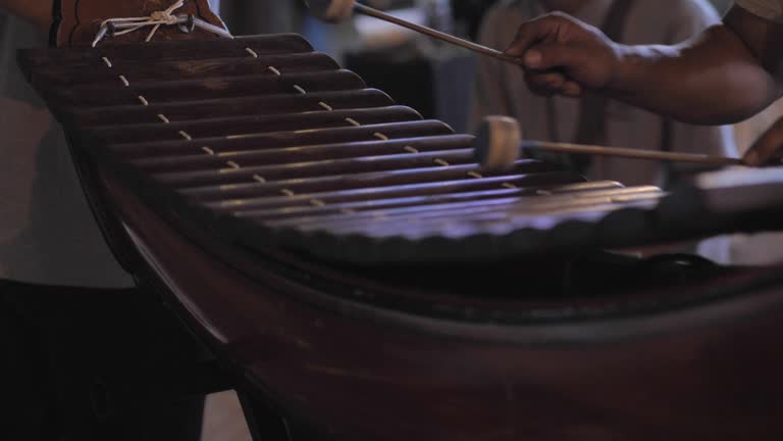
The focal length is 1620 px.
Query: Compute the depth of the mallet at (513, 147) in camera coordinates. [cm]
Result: 169.0 cm
